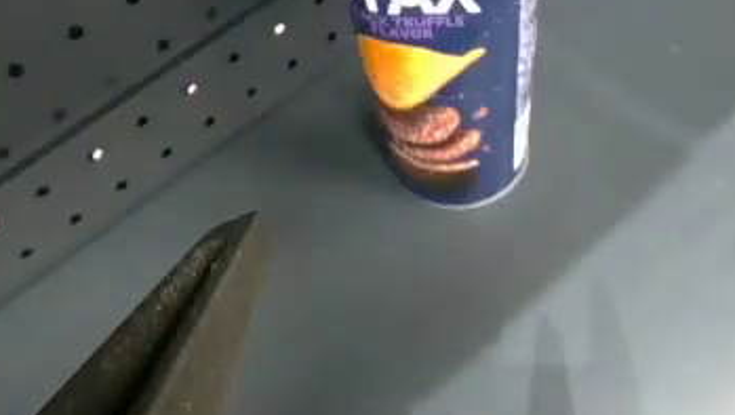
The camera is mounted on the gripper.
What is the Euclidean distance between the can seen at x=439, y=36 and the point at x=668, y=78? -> 16.4 cm.
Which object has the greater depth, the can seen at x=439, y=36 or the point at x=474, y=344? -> The point at x=474, y=344.
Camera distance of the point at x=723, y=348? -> 25.2 cm.
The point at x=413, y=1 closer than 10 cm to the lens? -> No.
